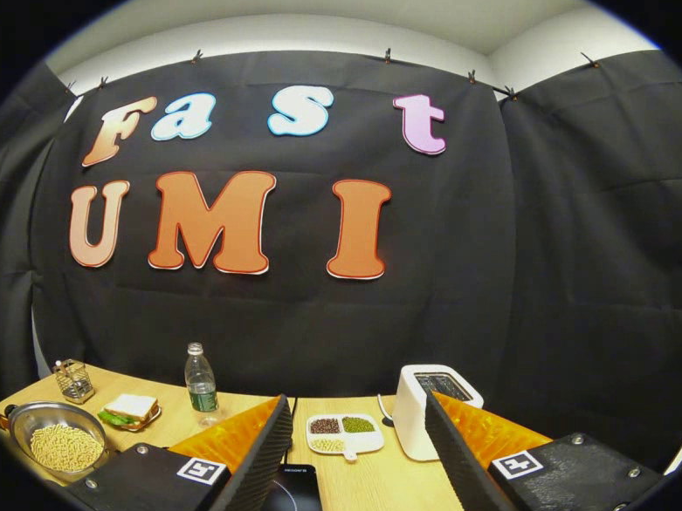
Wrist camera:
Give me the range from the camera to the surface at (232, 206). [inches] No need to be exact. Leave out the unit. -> 28
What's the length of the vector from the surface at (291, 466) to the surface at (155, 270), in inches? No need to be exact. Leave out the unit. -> 26
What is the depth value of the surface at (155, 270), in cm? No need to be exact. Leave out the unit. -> 68
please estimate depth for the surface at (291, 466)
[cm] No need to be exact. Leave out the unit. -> 35
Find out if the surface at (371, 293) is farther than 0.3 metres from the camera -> yes
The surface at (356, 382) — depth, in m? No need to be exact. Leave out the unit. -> 0.72
